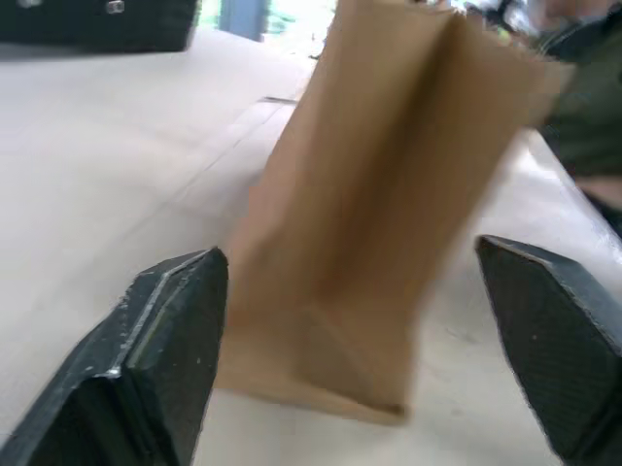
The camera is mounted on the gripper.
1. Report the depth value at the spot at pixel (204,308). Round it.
Approximately 8 cm.
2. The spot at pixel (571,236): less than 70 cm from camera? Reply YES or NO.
YES.
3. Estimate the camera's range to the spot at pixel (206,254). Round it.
Approximately 9 cm.
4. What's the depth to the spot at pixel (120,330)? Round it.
Approximately 6 cm.
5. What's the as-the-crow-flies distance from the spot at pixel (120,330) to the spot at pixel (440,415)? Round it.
Approximately 14 cm.
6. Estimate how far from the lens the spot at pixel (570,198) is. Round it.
Approximately 44 cm.
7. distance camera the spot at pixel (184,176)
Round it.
Approximately 28 cm.
